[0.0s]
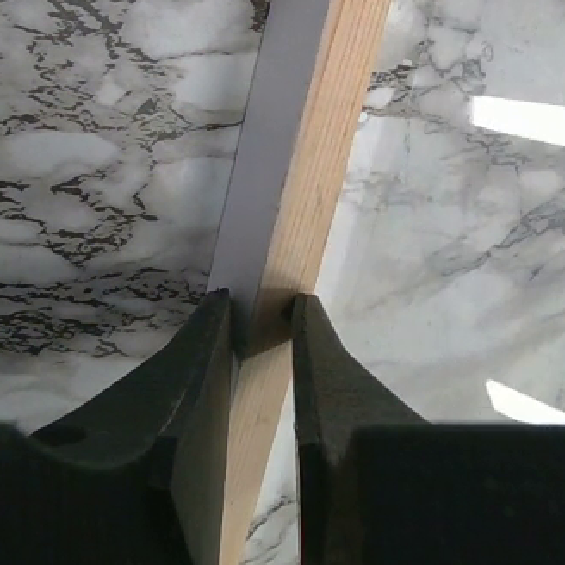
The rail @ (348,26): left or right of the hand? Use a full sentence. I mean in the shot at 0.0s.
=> Aligning the TCP with the rail @ (348,26) requires a shift to the right.
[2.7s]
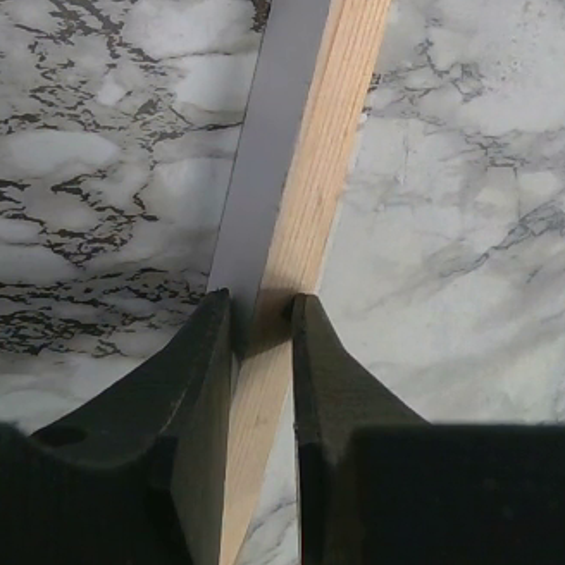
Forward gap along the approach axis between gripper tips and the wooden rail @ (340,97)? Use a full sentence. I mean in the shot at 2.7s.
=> The approach depth from the fingertips to the wooden rail @ (340,97) is about 2.4 cm.
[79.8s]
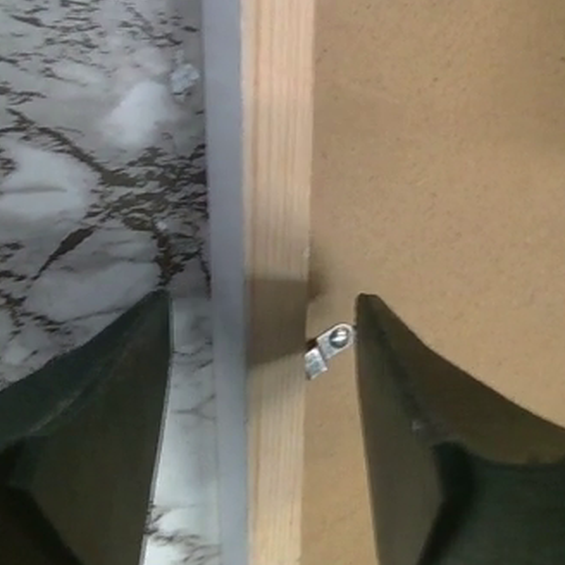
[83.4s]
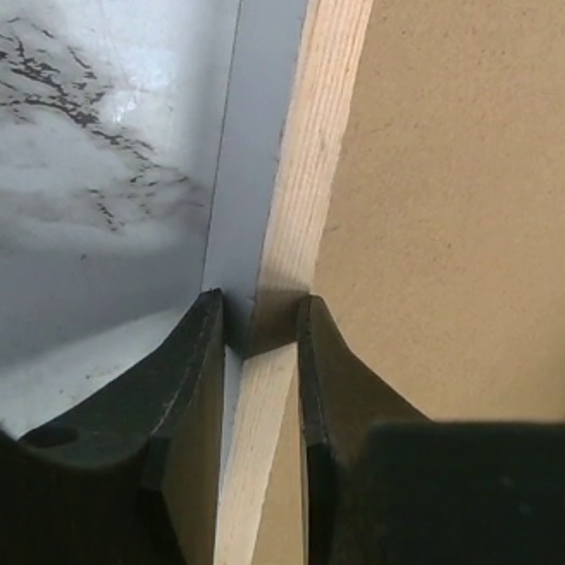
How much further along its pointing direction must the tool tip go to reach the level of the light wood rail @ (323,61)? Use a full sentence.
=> Counting only the direction the gripper points, the light wood rail @ (323,61) is ahead of the jaw tips by 2.1 cm.
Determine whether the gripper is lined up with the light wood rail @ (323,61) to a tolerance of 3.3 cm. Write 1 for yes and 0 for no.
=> 0
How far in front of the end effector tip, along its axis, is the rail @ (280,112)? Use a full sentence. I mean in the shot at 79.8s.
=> The forward offset of the rail @ (280,112) from the gripper's fingertips along the approach axis is 1.6 cm.
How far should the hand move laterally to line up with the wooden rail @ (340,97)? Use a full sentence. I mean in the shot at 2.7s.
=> Relative to the jaws, the side-to-side position of the wooden rail @ (340,97) is 1.6 cm to the right.
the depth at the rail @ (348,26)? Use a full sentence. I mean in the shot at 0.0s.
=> Relative to the camera, the rail @ (348,26) sits at a depth of 13.1 cm.
